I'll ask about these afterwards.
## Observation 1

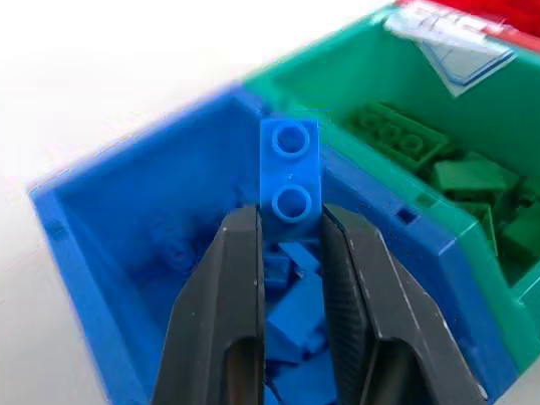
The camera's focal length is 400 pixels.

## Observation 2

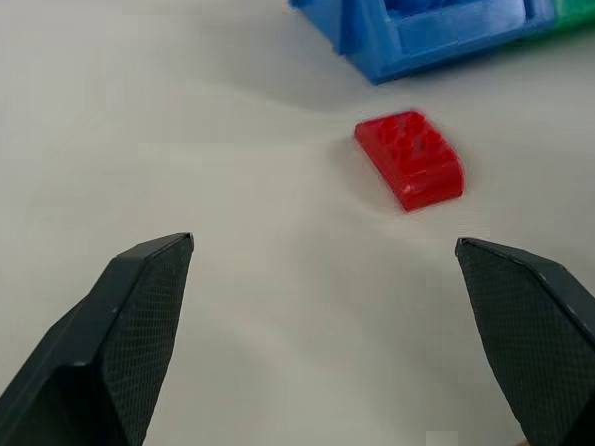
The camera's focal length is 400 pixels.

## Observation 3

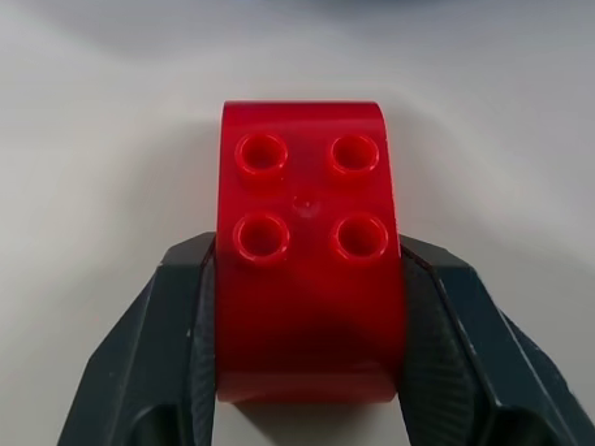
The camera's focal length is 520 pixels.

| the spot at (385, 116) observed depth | 108 mm. |
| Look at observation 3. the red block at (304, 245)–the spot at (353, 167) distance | 18 mm. |
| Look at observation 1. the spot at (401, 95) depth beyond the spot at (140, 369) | 143 mm. |
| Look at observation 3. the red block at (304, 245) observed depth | 86 mm. |
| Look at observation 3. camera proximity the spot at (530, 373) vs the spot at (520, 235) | The spot at (530, 373). |
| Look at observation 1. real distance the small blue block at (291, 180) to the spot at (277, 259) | 125 mm. |
